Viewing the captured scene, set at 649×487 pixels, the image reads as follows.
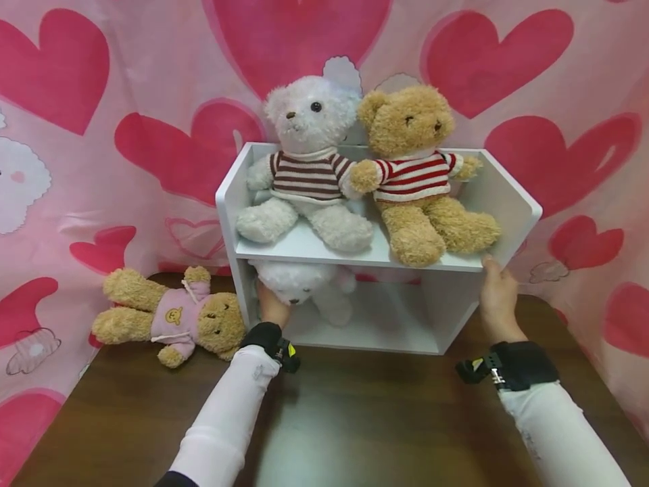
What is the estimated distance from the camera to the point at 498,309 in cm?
43.3

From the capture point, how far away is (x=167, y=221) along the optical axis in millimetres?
629

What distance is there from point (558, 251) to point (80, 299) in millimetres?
981

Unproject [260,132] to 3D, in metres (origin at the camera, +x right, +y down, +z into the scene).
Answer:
(-0.112, -0.214, 0.536)

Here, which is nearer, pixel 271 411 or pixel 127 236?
pixel 271 411

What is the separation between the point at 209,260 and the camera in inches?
28.87

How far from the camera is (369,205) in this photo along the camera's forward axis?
0.568 meters

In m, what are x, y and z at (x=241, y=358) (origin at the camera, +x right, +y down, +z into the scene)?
(-0.117, 0.180, 0.434)

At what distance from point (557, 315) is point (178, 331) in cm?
83.0

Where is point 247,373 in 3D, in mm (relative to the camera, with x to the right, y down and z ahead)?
(-102, 190, 405)

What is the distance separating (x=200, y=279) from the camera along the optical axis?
639 mm

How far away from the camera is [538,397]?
37.3 cm

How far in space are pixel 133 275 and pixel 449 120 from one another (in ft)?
1.995

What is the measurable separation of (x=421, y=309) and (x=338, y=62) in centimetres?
57.3

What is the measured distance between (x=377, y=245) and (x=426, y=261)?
3.41 inches

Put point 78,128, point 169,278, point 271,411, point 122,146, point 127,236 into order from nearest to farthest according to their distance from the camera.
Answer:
point 78,128
point 122,146
point 271,411
point 127,236
point 169,278

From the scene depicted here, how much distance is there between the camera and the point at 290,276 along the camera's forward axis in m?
0.479

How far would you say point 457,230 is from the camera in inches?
18.30

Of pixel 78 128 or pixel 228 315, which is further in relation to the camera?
pixel 228 315

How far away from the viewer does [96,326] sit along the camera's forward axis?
1.698ft

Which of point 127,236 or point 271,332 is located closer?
point 271,332

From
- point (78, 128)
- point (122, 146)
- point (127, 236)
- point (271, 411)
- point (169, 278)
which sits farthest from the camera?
point (169, 278)

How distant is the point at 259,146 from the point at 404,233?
302 mm
